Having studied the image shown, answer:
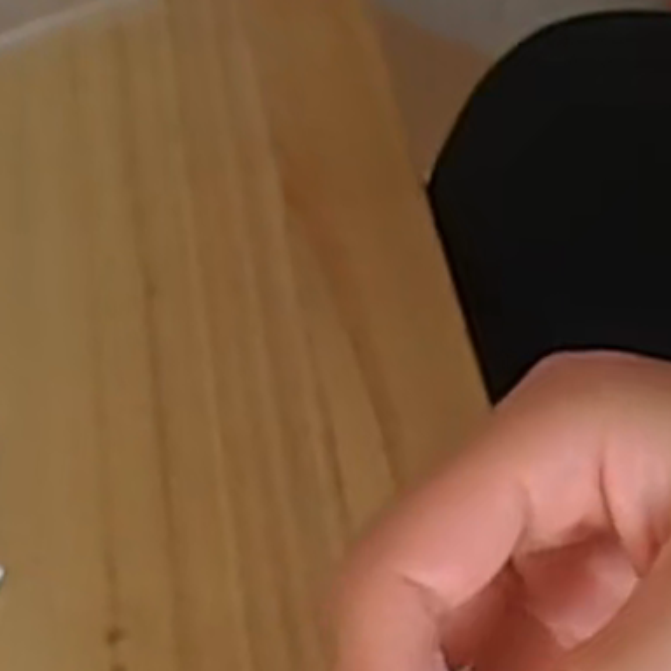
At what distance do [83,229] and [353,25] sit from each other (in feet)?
0.400

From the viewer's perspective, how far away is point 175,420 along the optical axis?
345 millimetres

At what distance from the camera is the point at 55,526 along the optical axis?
0.321m

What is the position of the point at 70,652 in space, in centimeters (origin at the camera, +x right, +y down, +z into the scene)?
(-5.9, 7.1, 30.0)

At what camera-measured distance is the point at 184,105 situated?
41.9cm

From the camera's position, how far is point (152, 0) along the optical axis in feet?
1.485

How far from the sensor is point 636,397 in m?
0.216

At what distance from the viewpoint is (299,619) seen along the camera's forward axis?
1.008ft

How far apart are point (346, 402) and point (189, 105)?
4.92 inches

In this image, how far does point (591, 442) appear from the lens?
0.212 m

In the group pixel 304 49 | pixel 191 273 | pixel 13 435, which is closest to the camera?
pixel 13 435

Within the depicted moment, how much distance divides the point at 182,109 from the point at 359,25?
6.9cm

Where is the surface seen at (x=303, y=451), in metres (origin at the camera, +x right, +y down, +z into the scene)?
(-0.008, 0.029, 0.336)

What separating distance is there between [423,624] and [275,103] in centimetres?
24.5

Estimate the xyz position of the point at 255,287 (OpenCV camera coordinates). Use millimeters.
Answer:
(-22, -13, 371)

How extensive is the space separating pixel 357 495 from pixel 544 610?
0.099 meters

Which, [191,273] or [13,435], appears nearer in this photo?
[13,435]

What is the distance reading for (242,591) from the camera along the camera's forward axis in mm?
311

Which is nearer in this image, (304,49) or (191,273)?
(191,273)

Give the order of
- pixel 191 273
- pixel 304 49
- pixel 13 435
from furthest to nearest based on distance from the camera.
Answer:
pixel 304 49, pixel 191 273, pixel 13 435

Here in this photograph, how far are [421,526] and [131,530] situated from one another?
132 millimetres

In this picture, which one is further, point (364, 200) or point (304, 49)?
point (304, 49)

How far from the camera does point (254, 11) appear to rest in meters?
0.448
